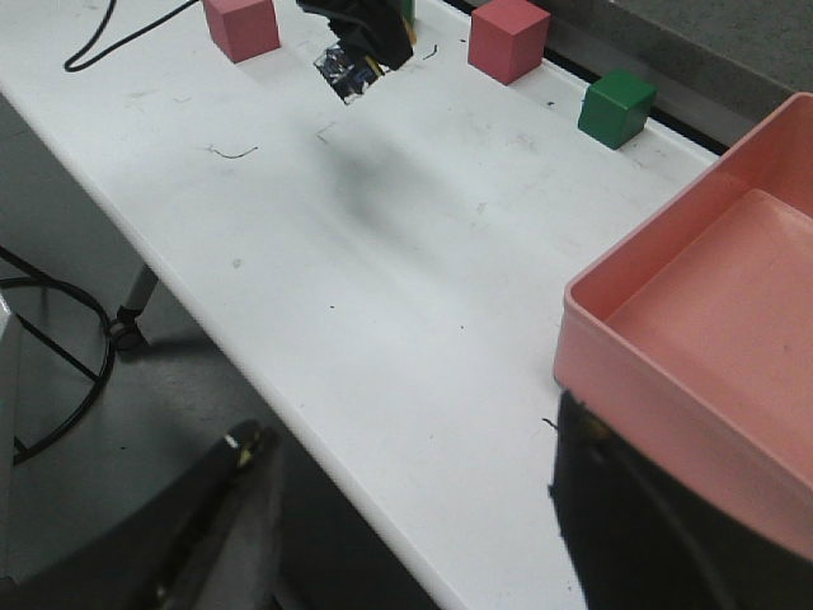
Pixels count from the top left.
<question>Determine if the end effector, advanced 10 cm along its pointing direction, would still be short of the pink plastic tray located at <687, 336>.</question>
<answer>yes</answer>
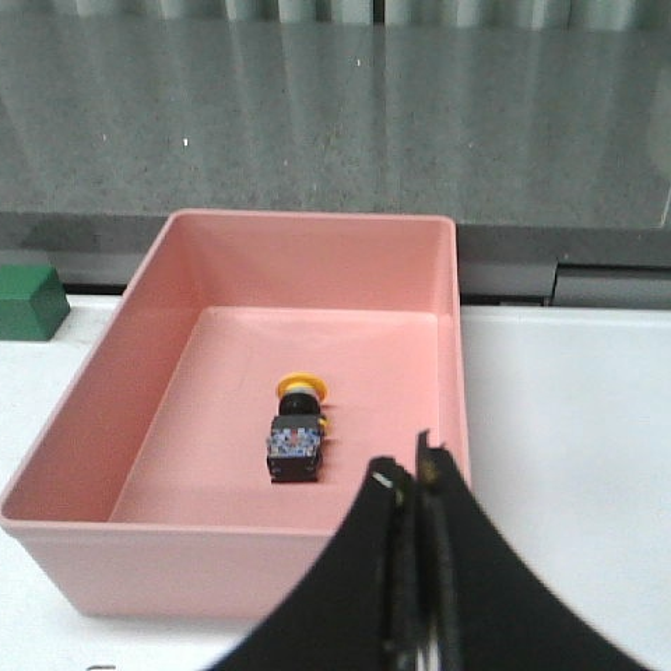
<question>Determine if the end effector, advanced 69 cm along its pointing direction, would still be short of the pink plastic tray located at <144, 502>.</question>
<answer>no</answer>
